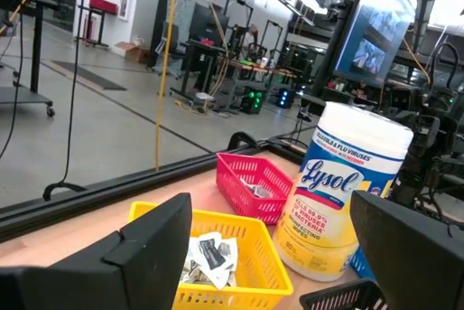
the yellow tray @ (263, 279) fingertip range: 21 centimeters.
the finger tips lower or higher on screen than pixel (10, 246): Higher.
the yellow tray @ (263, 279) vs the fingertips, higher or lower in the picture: Lower.
